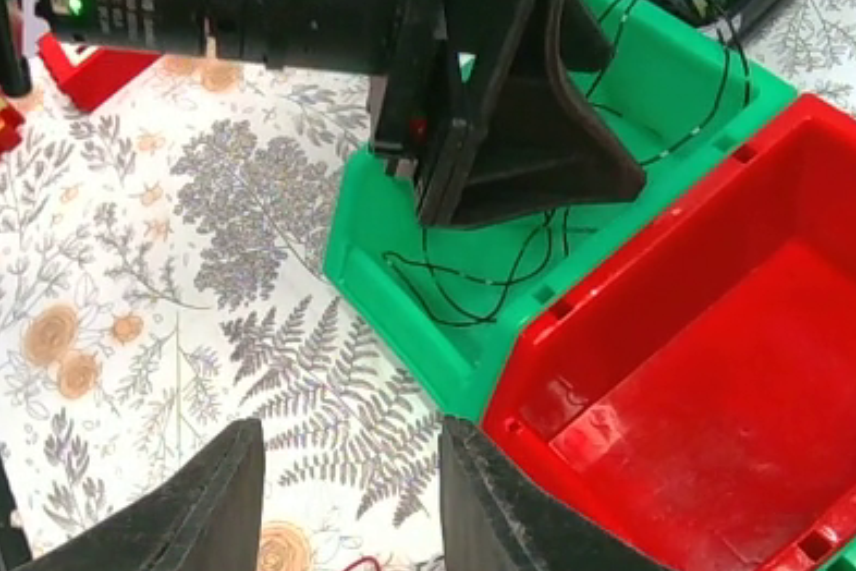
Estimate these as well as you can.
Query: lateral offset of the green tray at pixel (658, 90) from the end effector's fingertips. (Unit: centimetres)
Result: My estimate is 13.6 cm right.
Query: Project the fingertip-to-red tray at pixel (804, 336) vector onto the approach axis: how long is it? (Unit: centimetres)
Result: About 14.4 cm, forward only.
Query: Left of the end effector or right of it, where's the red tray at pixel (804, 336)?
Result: Looks like right.
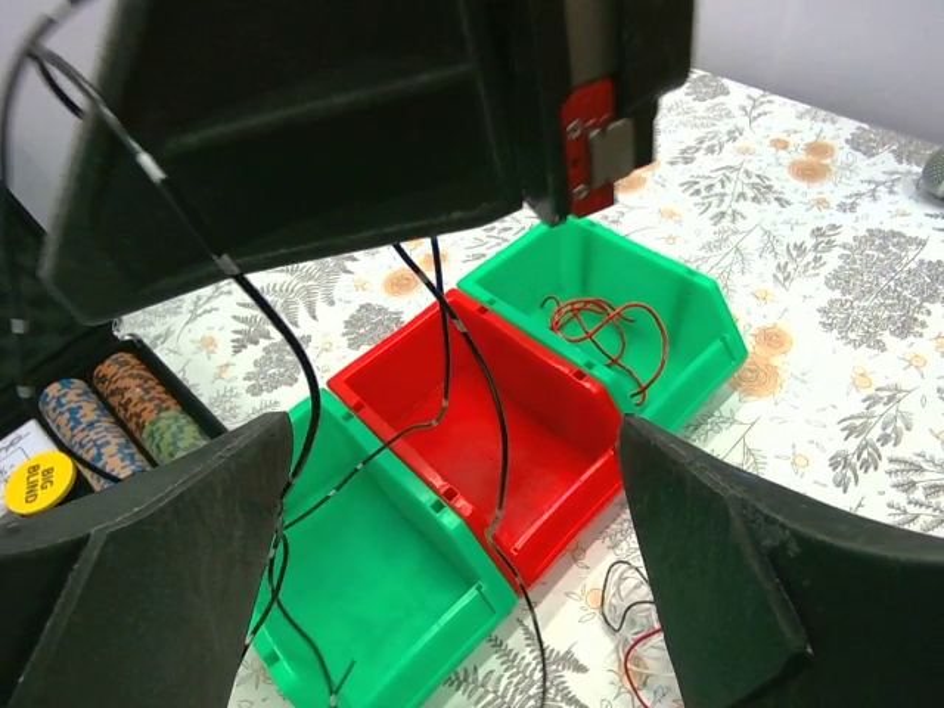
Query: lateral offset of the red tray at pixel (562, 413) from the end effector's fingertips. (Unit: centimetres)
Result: My estimate is 7.1 cm right.
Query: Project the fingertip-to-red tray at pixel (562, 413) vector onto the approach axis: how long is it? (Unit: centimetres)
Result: About 14.7 cm, forward only.
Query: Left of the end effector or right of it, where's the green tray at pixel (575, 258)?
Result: Looks like right.
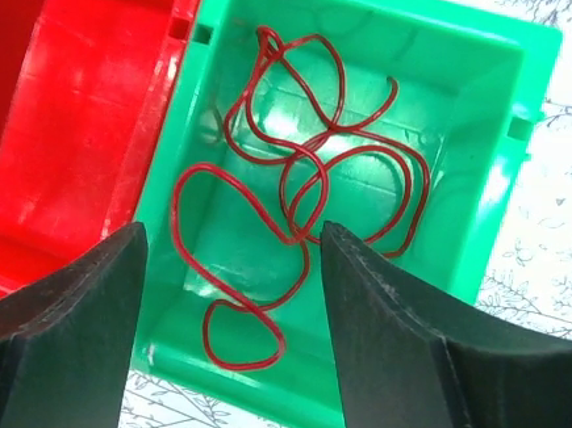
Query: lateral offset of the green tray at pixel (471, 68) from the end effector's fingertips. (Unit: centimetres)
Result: My estimate is 9.2 cm right.
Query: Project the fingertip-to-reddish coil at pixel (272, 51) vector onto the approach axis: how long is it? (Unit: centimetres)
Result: About 11.2 cm, forward only.
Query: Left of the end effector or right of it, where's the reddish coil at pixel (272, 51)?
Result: Looks like right.
